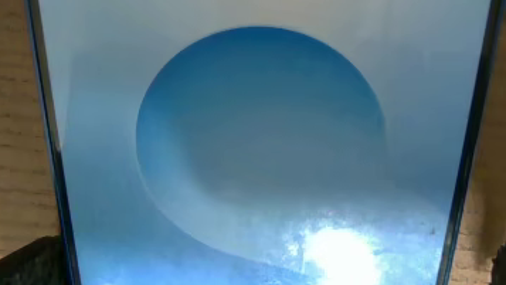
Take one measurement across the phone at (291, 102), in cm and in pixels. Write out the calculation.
Real size ≈ 8.0 cm
Opposite edges: (43, 102), (482, 102)
Size in the image = 482 - 43 = 439 px
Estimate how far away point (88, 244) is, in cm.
9.2
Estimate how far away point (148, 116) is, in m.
0.082
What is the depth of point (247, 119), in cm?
8.2
